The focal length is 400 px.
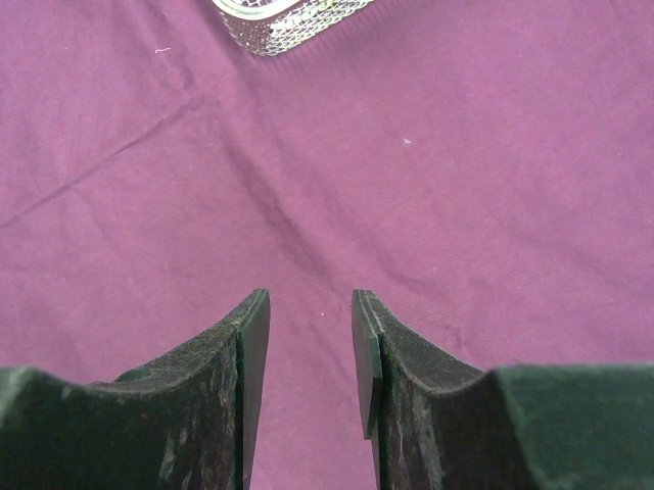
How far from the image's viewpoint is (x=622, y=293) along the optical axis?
0.929ft

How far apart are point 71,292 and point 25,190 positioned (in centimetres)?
7.5

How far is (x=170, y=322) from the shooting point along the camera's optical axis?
0.894ft

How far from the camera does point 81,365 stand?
27.0 cm

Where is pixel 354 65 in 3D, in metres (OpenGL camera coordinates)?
(0.017, 0.124, -0.273)

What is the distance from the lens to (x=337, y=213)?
0.900 feet

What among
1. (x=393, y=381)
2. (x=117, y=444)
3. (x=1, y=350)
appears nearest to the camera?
(x=117, y=444)

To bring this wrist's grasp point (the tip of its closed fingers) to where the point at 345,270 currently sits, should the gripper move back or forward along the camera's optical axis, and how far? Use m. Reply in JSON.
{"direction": "forward", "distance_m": 0.126}

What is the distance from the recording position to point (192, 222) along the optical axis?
0.272 meters

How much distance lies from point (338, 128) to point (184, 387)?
238 mm

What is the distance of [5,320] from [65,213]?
82 millimetres

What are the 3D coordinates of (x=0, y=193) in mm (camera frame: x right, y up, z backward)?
(-219, 36, -266)

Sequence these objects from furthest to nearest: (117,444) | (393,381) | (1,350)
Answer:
(1,350), (393,381), (117,444)

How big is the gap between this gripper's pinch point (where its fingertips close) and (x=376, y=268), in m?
0.133

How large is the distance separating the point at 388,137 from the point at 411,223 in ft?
0.199

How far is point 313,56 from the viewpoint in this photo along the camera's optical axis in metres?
0.272

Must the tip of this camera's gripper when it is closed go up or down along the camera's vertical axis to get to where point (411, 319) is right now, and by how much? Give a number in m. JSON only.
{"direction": "down", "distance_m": 0.031}

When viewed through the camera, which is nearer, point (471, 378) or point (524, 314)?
point (471, 378)

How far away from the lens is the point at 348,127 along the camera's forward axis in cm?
27.4

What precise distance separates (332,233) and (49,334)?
203 millimetres

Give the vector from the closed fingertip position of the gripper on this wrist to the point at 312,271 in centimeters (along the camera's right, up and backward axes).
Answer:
(-0.5, 0.2, -12.6)

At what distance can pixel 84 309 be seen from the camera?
0.270 metres

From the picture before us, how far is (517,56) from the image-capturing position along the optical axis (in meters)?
0.277

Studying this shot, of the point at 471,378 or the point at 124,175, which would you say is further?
the point at 124,175

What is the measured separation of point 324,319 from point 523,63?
0.225 meters

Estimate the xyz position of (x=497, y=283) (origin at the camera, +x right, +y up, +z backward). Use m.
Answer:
(0.117, -0.025, -0.279)
